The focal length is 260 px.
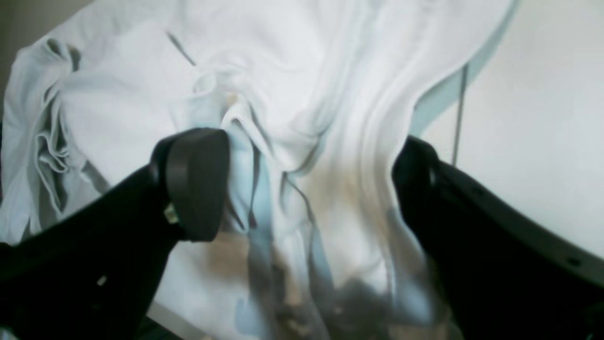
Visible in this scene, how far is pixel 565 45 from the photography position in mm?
86

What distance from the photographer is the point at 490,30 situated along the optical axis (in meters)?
0.088

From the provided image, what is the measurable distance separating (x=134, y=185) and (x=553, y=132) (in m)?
0.136

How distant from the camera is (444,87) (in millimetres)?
86

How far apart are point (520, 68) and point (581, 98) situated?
21mm

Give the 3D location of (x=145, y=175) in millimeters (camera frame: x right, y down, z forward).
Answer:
(-43, 2, 71)

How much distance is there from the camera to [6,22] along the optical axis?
33.7cm

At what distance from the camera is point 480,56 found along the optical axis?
85 mm

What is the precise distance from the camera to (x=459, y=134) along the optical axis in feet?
0.322

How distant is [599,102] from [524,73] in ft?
0.078

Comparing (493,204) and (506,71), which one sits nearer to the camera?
(493,204)

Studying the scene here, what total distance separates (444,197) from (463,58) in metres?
0.048

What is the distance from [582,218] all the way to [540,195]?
14 mm

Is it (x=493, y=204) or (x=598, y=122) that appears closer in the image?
(x=493, y=204)

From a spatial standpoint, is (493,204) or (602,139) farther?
(602,139)

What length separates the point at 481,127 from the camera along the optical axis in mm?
99

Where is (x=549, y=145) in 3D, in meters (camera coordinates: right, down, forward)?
(0.088, -0.009, 0.091)

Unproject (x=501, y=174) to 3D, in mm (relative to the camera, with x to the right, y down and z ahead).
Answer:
(75, 2, 97)

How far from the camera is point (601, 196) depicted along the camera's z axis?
0.279ft

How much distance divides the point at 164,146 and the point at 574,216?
0.138m

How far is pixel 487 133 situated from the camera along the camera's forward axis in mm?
98
